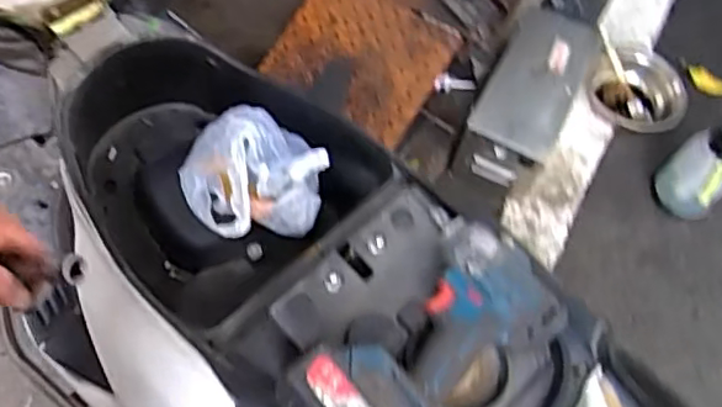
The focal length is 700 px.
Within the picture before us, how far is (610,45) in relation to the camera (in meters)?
1.75

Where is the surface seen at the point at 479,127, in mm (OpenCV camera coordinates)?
(247, -158, 1448)

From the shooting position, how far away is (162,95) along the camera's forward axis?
3.115 ft

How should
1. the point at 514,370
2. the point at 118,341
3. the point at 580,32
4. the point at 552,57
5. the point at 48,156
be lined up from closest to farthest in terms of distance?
the point at 514,370 → the point at 118,341 → the point at 48,156 → the point at 552,57 → the point at 580,32

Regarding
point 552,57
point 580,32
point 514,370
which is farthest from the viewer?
point 580,32

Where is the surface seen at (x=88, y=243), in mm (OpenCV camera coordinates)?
(-305, 45, 778)

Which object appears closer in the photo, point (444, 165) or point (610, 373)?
point (610, 373)

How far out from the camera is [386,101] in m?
1.54

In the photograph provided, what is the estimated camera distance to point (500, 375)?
643mm

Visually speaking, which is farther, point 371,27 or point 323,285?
point 371,27

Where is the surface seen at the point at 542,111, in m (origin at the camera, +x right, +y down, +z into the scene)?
(0.375, -0.189, 1.435)

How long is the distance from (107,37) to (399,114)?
81.4 centimetres

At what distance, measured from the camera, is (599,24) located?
178.3 centimetres

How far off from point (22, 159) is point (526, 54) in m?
1.11

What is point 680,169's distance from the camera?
154.1cm

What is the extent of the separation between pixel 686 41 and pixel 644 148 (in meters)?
0.55

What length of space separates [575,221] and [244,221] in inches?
39.98

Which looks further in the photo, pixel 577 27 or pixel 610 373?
pixel 577 27

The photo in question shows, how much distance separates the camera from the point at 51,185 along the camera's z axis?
1051 millimetres

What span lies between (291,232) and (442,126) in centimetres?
82.5

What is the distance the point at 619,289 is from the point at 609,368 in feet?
3.14

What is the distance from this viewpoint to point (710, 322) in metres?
1.48

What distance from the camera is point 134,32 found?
83.1 centimetres
